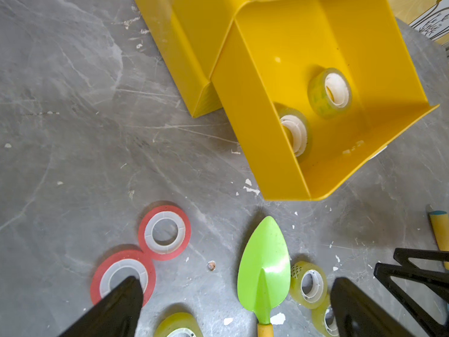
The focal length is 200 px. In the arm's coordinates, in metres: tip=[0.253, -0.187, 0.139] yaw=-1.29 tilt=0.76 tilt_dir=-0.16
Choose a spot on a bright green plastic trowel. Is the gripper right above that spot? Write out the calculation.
Bright green plastic trowel: at (265, 263)
Spot straight below the gripper: (186, 249)
Error right in the picture: about 0.097 m
Error up in the picture: about -0.019 m
Picture right, in the arm's axes = (cos(yaw), sin(yaw)) = (cos(-1.29), sin(-1.29)) = (0.277, -0.961)
Picture up, in the arm's axes = (-sin(yaw), cos(yaw)) = (0.961, 0.277)
Move = error right * picture right + error up * picture up = 0.097 * (0.277, -0.961) + (-0.019) * (0.961, 0.277) = (0.009, -0.098) m
Target = tip + move = (0.253, -0.187) + (0.009, -0.098) = (0.262, -0.285) m
Length of the move = sqrt(0.009^2 + (-0.098)^2) = 0.098 m
Lined up (within 0.02 m)? 0.098 >= 0.02, so no
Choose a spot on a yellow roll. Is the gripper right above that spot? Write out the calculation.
Yellow roll: at (311, 300)
Spot straight below the gripper: (186, 249)
Error right in the picture: about 0.153 m
Error up in the picture: about -0.062 m
Picture right, in the arm's axes = (cos(yaw), sin(yaw)) = (cos(-1.29), sin(-1.29)) = (0.277, -0.961)
Picture up, in the arm's axes = (-sin(yaw), cos(yaw)) = (0.961, 0.277)
Move = error right * picture right + error up * picture up = 0.153 * (0.277, -0.961) + (-0.062) * (0.961, 0.277) = (-0.017, -0.164) m
Target = tip + move = (0.253, -0.187) + (-0.017, -0.164) = (0.236, -0.351) m
Length of the move = sqrt((-0.017)^2 + (-0.164)^2) = 0.165 m
Lined up (within 0.02 m)? 0.165 >= 0.02, so no
